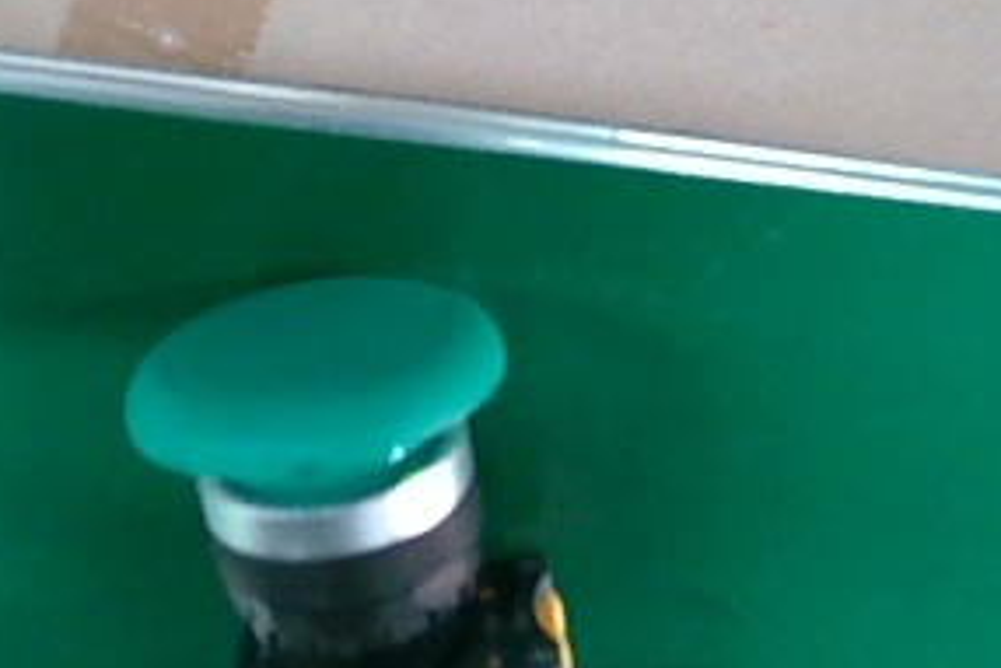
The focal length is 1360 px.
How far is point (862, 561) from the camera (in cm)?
16.6
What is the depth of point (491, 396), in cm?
15.9
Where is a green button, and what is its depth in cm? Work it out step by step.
Position in the image: (295, 389)
Edge pixels: (131, 389), (491, 389)
Size in pixels = 491 - 131 = 360 px
Real size ≈ 3.9 cm
Distance from the camera = focal length * real size / size in pixels = 1360 * 3.9 / 360 = 14.7 cm
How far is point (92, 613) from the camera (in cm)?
16.4
